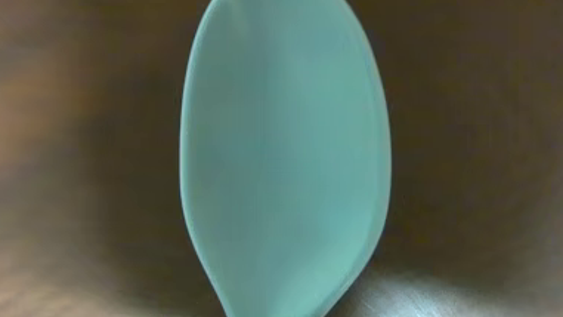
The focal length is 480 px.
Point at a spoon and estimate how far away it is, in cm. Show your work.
Location: (285, 166)
Edge pixels: (188, 225), (381, 225)
Size in the image = 381 - 188 = 193 px
True size ≈ 3.7 cm
Depth = focal length · true size / size in the image = 480 · 3.7 / 193 = 9.2 cm
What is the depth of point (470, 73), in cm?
8.3
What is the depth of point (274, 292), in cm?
9.1
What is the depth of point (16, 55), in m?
0.093
